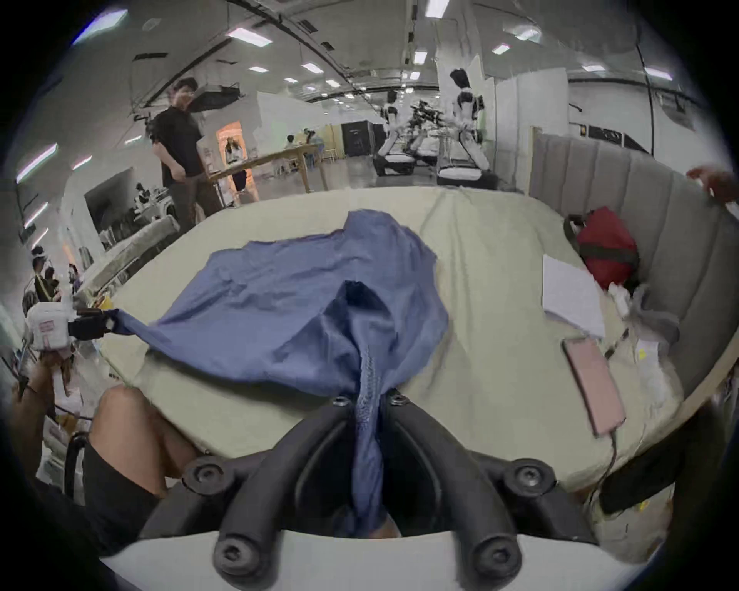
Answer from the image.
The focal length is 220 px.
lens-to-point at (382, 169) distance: 331.5 cm.
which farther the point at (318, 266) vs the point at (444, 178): The point at (444, 178).
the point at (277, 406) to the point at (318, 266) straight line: 29.8 cm.
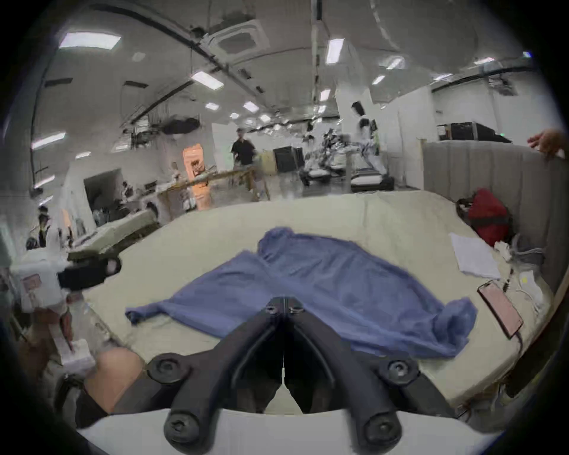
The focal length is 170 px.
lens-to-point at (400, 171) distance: 277.0 cm.
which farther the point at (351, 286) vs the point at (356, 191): The point at (356, 191).
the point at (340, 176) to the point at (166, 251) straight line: 477.6 cm.
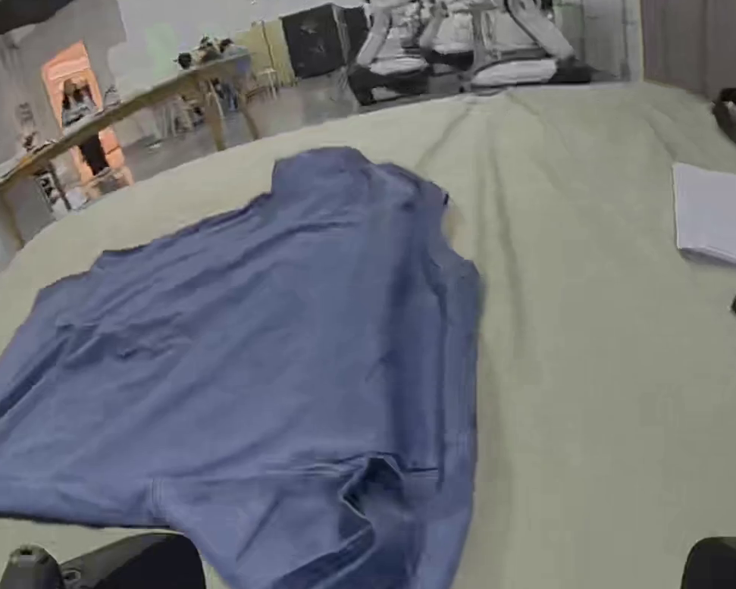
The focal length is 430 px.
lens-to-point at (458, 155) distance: 59.4 cm.
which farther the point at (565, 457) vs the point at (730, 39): The point at (730, 39).
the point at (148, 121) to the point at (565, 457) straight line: 775.1 cm.
